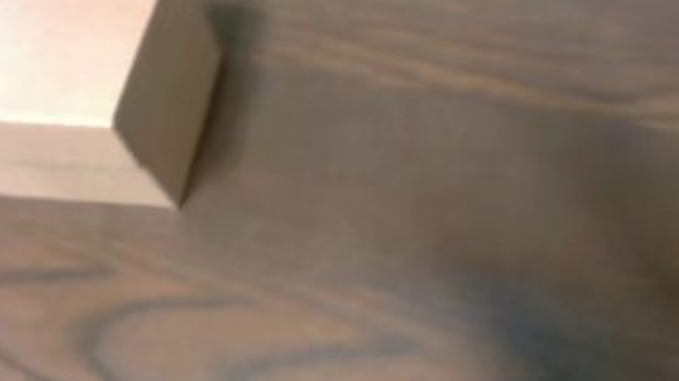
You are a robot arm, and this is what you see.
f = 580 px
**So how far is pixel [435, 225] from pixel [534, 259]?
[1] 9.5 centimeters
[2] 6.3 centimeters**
[2] 6.3 centimeters

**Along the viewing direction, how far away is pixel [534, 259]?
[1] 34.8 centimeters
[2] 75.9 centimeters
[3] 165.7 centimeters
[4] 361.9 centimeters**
[1] 34.8 centimeters

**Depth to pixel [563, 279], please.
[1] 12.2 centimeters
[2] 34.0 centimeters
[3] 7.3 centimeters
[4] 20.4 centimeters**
[2] 34.0 centimeters

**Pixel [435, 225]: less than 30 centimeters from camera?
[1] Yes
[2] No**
[2] No

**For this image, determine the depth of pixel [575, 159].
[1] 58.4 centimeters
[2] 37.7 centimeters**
[2] 37.7 centimeters

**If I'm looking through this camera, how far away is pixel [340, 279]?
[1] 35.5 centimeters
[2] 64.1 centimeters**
[1] 35.5 centimeters

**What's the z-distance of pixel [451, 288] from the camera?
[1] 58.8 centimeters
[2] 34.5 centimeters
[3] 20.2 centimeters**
[2] 34.5 centimeters

